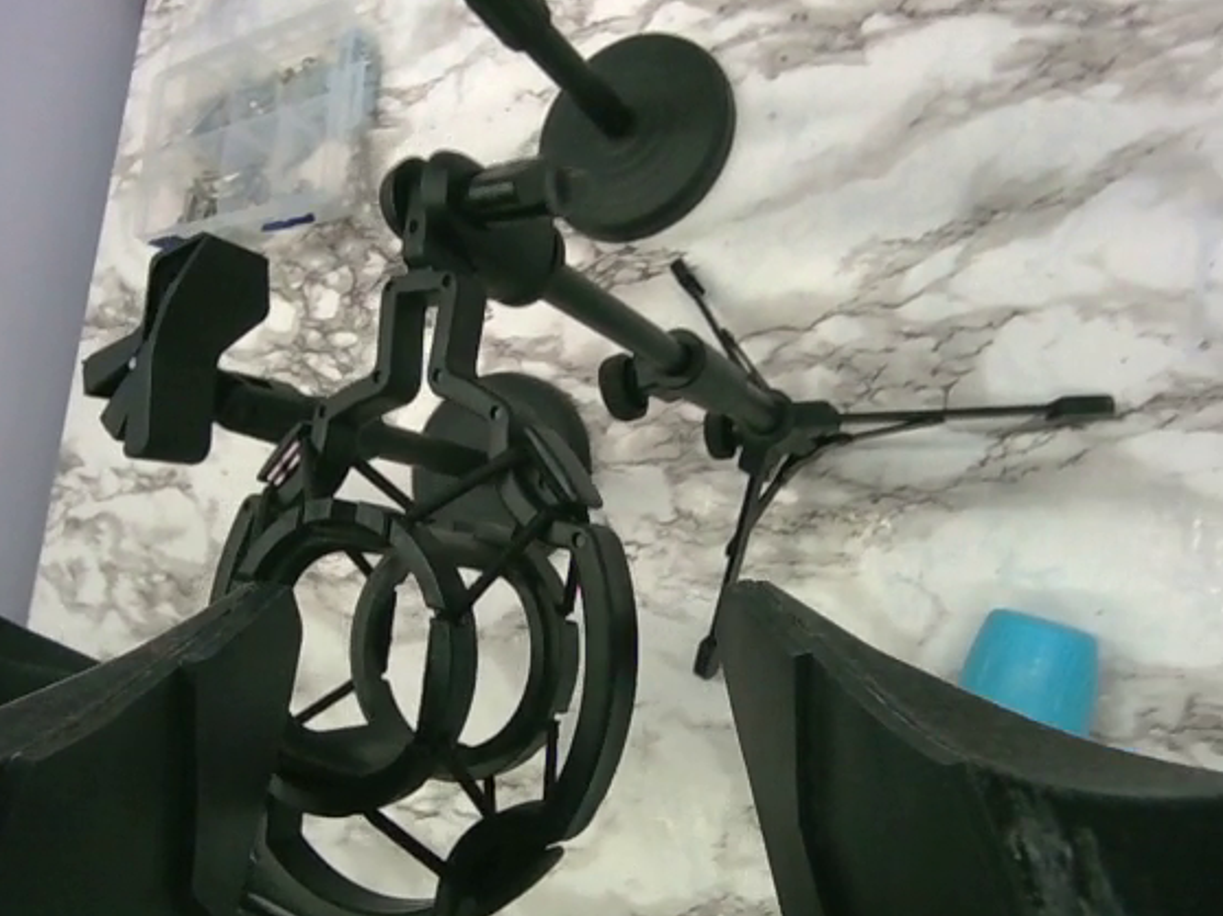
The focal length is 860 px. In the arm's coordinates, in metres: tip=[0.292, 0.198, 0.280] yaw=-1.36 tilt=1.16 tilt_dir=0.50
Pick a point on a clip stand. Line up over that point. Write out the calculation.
Clip stand: pixel (641, 121)
Spot straight below the gripper: (865, 635)
Error right in the picture ≈ -0.082 m
Error up in the picture ≈ 0.261 m
Picture right, in the arm's axes = (cos(yaw), sin(yaw)) = (cos(-1.36), sin(-1.36)) = (0.209, -0.978)
Picture up, in the arm's axes = (-sin(yaw), cos(yaw)) = (0.978, 0.209)
Move = error right * picture right + error up * picture up = -0.082 * (0.209, -0.978) + 0.261 * (0.978, 0.209) = (0.238, 0.135) m
Target = tip + move = (0.292, 0.198) + (0.238, 0.135) = (0.530, 0.333) m
Length of the move = sqrt(0.238^2 + 0.135^2) = 0.274 m
Lined up before the move (within 0.02 m)? 0.274 >= 0.02, so no
